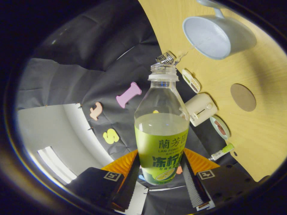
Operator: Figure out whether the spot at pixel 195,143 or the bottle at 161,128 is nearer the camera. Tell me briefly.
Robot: The bottle at 161,128 is the nearer one.
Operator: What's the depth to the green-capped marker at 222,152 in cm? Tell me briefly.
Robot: Approximately 39.3 centimetres.
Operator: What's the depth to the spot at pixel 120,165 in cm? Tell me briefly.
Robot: It's 8.8 centimetres away.
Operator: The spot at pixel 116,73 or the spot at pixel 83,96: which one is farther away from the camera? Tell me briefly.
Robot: The spot at pixel 83,96 is the farther one.
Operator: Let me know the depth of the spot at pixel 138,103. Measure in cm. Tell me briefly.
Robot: Approximately 91.3 centimetres.
